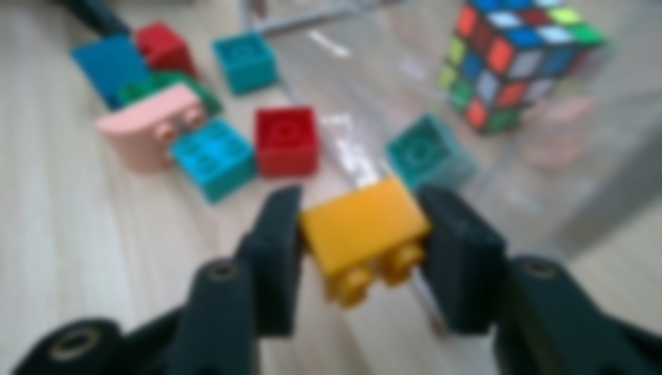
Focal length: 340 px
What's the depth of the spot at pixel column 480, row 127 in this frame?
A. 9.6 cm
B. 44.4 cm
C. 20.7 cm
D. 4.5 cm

C.

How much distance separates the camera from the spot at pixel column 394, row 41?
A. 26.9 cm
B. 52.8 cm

A.

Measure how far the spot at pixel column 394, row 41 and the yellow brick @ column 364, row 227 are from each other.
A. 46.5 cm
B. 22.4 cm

B.

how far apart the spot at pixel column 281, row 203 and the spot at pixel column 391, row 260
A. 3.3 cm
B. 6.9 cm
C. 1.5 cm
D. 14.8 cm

A.

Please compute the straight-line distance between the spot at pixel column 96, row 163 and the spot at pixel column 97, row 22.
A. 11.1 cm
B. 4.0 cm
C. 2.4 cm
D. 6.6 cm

A.

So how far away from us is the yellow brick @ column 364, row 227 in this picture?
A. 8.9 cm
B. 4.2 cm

A.

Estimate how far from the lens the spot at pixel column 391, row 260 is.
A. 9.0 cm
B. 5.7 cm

A.

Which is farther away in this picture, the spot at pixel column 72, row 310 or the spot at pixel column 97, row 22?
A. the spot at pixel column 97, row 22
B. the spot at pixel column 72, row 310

A.

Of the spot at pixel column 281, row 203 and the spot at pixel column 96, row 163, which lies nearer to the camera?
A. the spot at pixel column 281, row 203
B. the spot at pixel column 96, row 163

A.

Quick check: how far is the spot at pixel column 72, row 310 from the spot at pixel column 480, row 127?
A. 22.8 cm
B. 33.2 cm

A.

